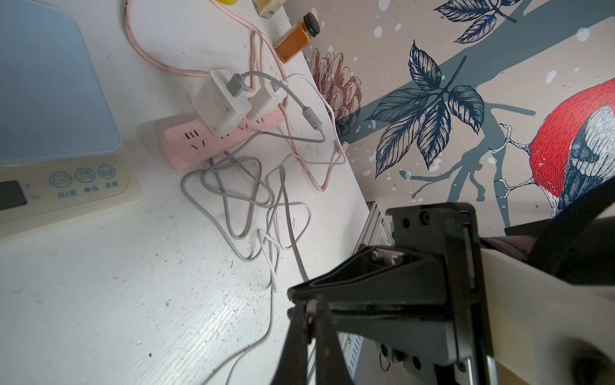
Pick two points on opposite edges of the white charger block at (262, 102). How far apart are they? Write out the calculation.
Physical span: about 6.1 cm
Edges: (247, 117), (275, 90)
Apparent span = sqrt((275 - 247)^2 + (117 - 90)^2) = 39 px
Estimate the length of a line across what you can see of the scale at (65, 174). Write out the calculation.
Physical span: about 17.5 cm
Edges: (70, 17), (70, 218)
Apparent span = 218 - 17 = 201 px
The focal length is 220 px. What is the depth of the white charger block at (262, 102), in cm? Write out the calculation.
Depth = focal length * physical span / apparent span = 220 * 6.1 / 39 = 34.4 cm
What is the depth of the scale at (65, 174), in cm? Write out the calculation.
Depth = focal length * physical span / apparent span = 220 * 17.5 / 201 = 19.2 cm
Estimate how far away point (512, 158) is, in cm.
56.9
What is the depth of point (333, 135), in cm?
66.4
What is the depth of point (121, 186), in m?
0.209
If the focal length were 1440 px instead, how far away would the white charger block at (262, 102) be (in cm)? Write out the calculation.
Depth = focal length * physical span / apparent span = 1440 * 6.1 / 39 = 225.2 cm
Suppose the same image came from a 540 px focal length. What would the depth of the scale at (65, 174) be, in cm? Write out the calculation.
Depth = focal length * physical span / apparent span = 540 * 17.5 / 201 = 47.0 cm
